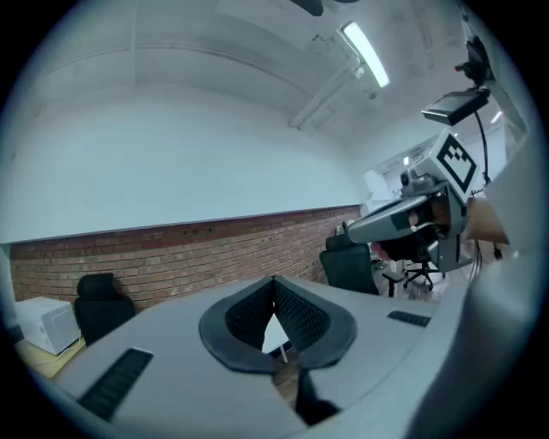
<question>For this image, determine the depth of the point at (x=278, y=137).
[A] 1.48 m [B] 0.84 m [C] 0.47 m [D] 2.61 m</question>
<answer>A</answer>
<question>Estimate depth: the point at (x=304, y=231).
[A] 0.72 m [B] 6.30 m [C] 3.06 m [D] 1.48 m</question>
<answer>D</answer>
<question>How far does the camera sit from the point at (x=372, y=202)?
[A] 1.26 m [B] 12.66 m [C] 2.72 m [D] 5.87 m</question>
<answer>C</answer>
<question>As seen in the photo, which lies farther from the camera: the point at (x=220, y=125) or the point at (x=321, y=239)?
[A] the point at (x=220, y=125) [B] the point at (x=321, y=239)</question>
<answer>B</answer>
